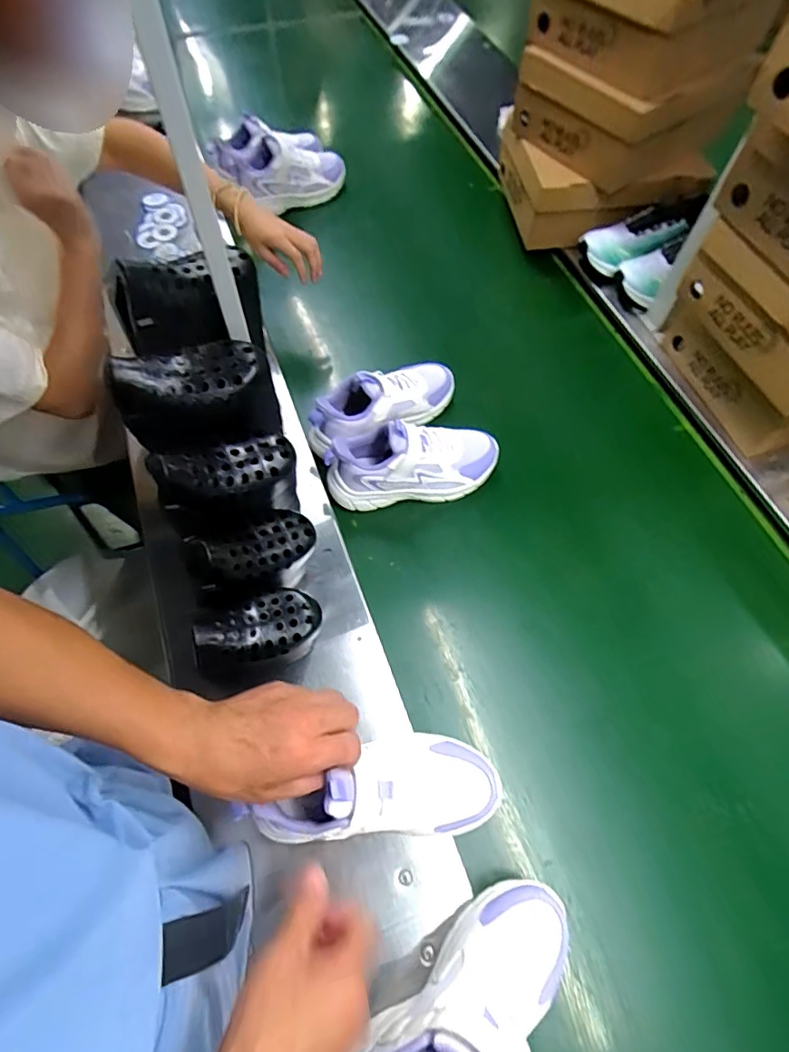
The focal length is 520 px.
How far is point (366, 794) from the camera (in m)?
0.437
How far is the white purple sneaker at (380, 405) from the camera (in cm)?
74.3
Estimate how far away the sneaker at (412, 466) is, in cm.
70.2
